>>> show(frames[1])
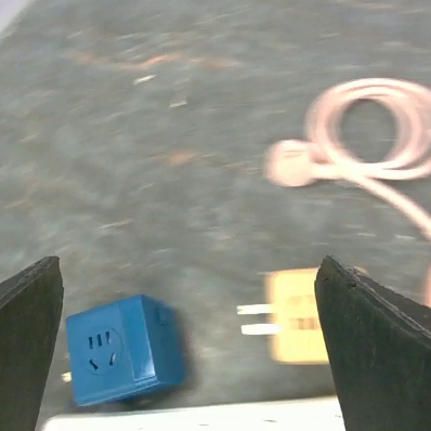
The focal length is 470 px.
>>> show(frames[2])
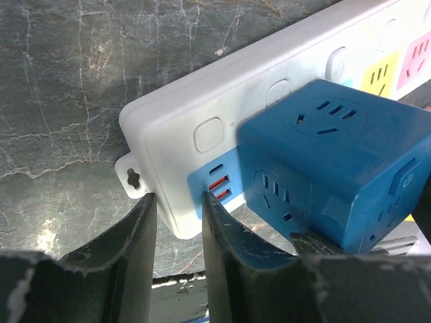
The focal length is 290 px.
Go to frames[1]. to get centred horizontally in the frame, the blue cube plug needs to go right.
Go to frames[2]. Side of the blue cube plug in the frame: right.
